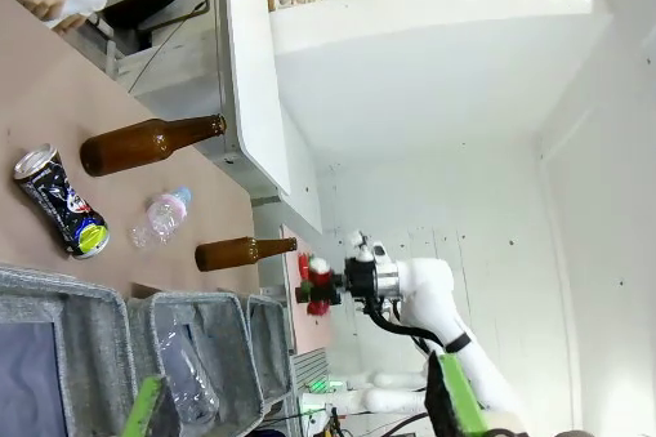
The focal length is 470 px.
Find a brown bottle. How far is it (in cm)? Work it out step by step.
Pixel: (147, 142)
Edge pixels: (147, 120), (158, 160)
Size in the image = sqrt((158 - 147)**2 + (160 - 120)**2) = 41 px
True size ~ 5.1 cm
Depth = focal length * true size / size in the image = 470 * 5.1 / 41 = 58.5 cm
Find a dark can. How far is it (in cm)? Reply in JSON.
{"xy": [41, 178], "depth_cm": 42.2}
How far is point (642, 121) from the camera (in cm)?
170.8
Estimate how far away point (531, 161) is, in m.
3.31
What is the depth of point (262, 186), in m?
1.75
